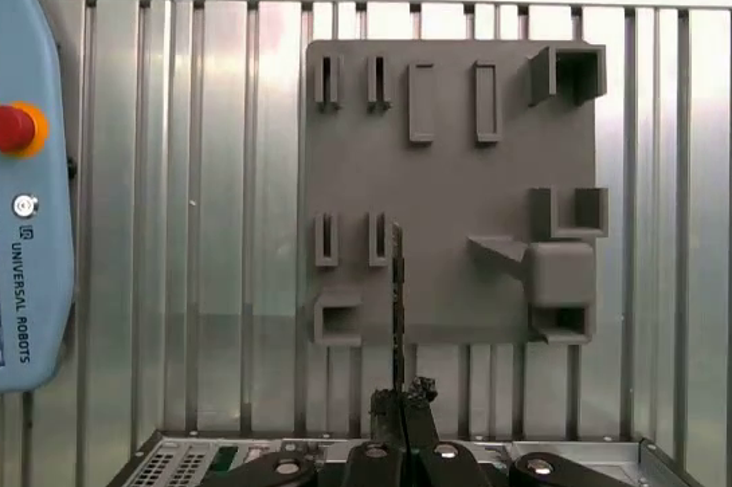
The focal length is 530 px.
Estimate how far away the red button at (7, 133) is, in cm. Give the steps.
Real size: about 2.9 cm
Edges: (7, 105), (7, 152)
Size in the image = 152 - 105 = 47 px
Distance from the camera = focal length * real size / size in the image = 530 * 2.9 / 47 = 32.7 cm
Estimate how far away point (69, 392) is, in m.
0.381
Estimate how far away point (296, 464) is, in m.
0.108
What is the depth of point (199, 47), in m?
0.387
